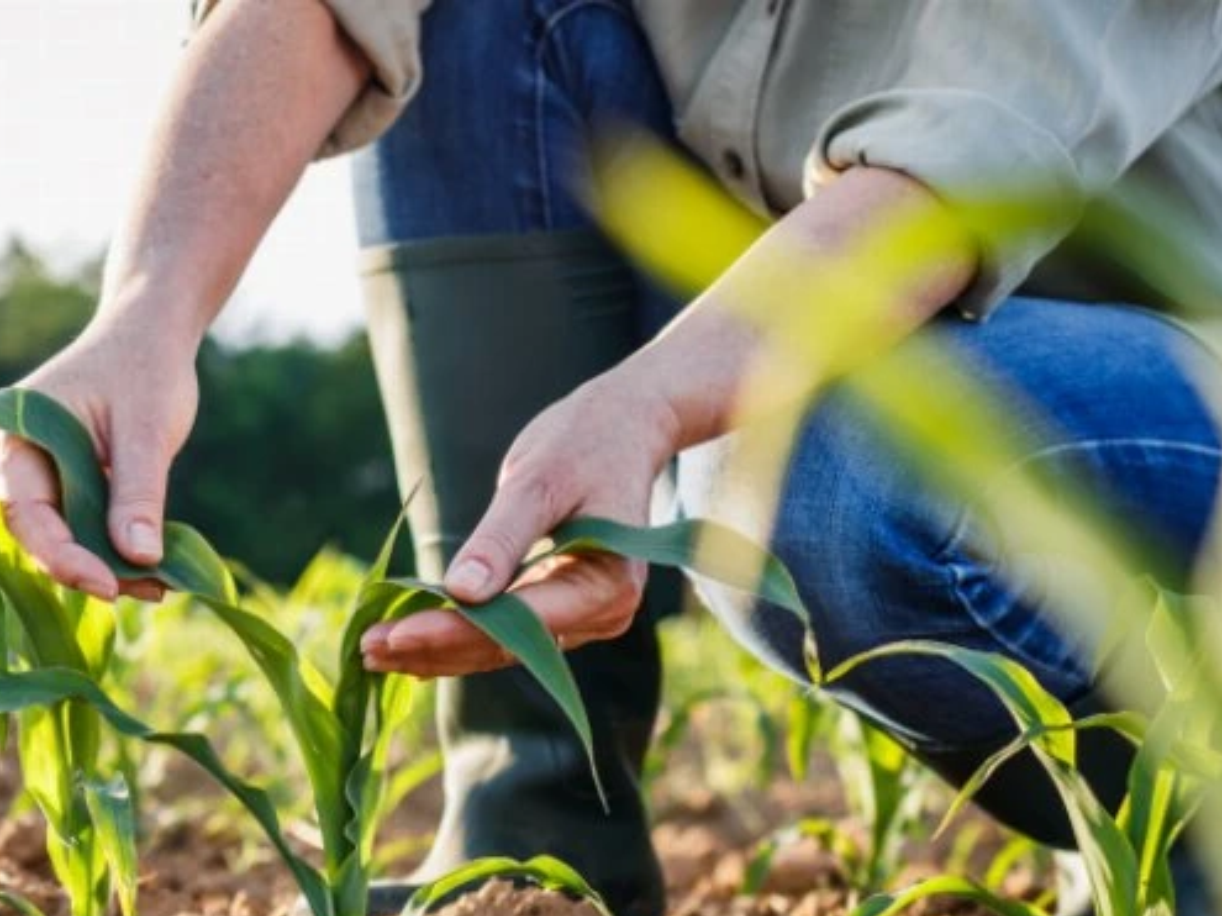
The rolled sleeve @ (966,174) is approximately 0.4 ft in width.
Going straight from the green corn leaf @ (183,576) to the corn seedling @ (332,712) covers 0.3 ft.
